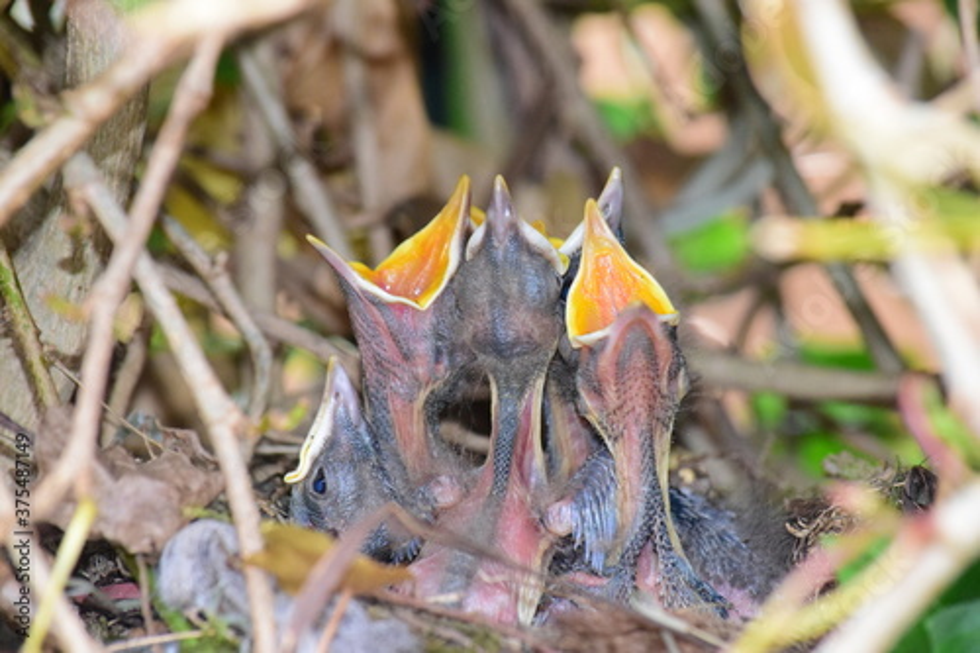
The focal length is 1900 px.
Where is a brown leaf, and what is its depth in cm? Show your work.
Location: (138, 485)
Edges: (38, 463), (210, 501)
Size in pixels = √((210 − 38)² + (501 − 463)²) = 176 px
True size ≈ 4.2 cm
Depth = focal length × true size ÷ size in pixels = 1900 × 4.2 ÷ 176 = 45.3 cm
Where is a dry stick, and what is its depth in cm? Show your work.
Location: (120, 281)
Edges: (46, 512), (202, 42)
Size in pixels = √((202 − 46)² + (512 − 42)²) = 495 px
True size ≈ 10.0 cm
Depth = focal length × true size ÷ size in pixels = 1900 × 10.0 ÷ 495 = 38.4 cm
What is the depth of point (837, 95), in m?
0.34
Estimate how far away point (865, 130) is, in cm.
33.9
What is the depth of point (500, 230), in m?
0.48
